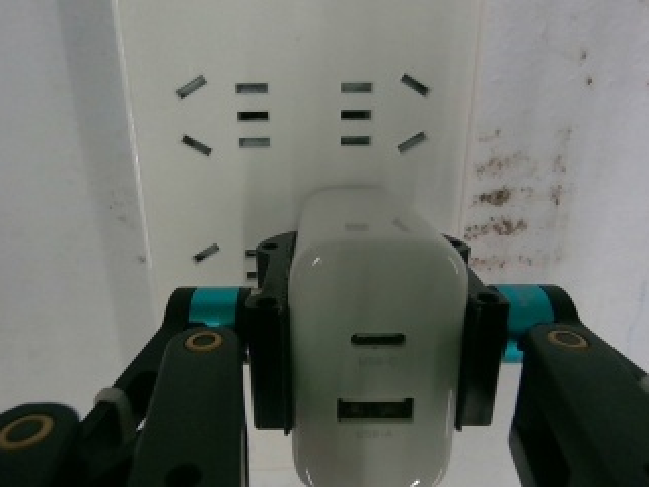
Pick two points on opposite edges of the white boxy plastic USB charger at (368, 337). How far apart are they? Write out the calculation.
Actual size ~ 2.9 cm
Edges: (293, 337), (461, 337)
Size in the image = 461 - 293 = 168 px
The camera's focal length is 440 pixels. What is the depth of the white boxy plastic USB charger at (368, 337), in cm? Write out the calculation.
Distance = focal length * actual size / size in the image = 440 * 2.9 / 168 = 7.6 cm
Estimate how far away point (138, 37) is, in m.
0.101
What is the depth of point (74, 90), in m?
0.129
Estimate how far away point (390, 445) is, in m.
0.081
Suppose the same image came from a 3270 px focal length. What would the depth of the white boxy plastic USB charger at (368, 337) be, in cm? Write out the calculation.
Distance = focal length * actual size / size in the image = 3270 * 2.9 / 168 = 56.4 cm
